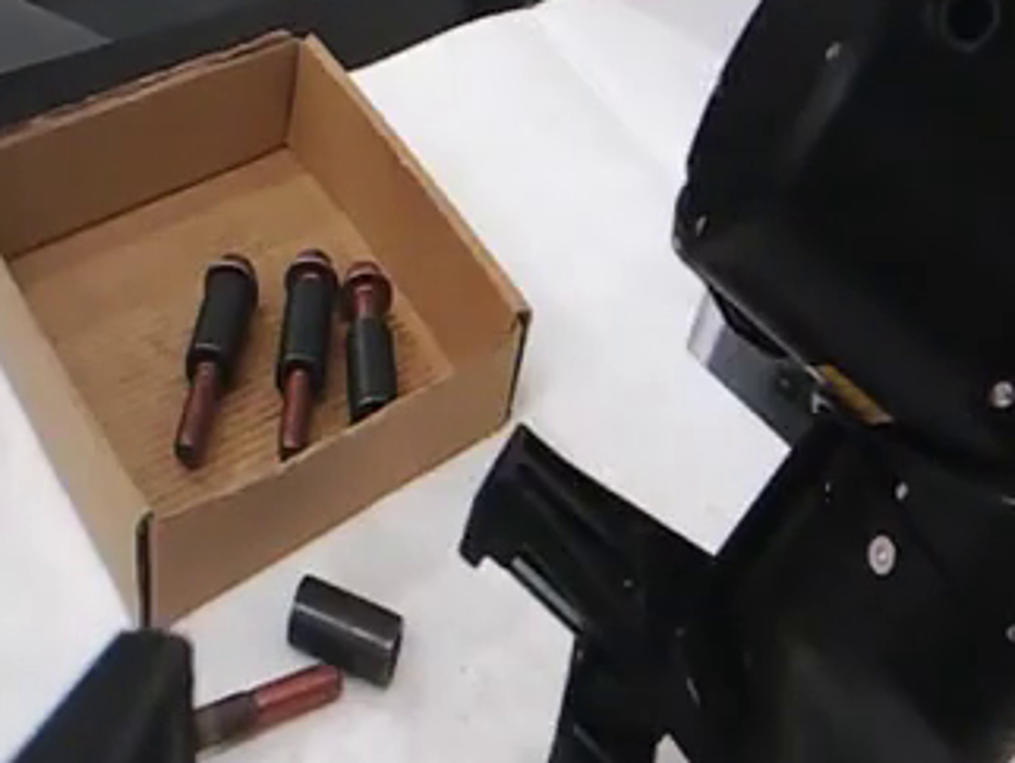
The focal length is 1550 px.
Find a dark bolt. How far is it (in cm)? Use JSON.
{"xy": [225, 316], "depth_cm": 48.7}
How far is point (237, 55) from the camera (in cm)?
54.6
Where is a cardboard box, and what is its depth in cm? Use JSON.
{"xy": [89, 212], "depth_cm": 53.3}
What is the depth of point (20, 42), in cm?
70.6
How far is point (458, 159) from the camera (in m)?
0.585
